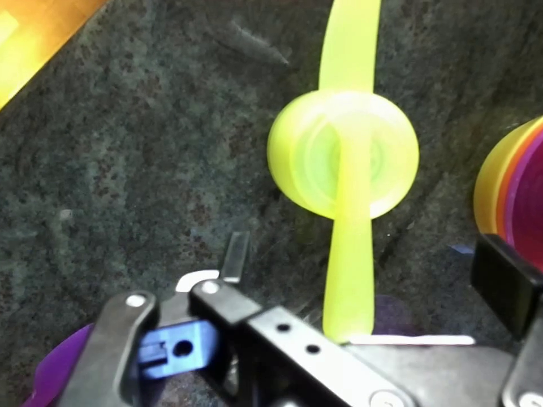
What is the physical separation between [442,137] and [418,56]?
0.052 meters

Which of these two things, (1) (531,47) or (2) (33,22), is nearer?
(1) (531,47)

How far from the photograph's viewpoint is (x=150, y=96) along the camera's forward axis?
252 mm

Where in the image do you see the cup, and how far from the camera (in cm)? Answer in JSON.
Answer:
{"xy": [291, 158], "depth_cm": 19.0}

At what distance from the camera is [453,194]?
0.265 meters

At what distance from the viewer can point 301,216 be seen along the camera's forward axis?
26.5 centimetres

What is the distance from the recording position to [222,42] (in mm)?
248

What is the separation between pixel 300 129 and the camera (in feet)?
0.622

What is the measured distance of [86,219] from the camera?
263 mm

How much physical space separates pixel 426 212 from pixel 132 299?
0.210 meters

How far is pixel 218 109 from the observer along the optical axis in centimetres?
25.4

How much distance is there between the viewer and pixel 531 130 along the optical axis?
0.211m

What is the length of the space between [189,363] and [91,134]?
0.606 feet

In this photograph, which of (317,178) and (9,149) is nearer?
(317,178)

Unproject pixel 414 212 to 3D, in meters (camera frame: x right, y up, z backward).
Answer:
(0.093, -0.006, -0.266)

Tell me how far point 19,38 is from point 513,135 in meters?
1.241

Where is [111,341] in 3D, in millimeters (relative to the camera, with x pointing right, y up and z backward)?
(-36, -31, -93)

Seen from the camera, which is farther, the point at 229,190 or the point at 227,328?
the point at 229,190
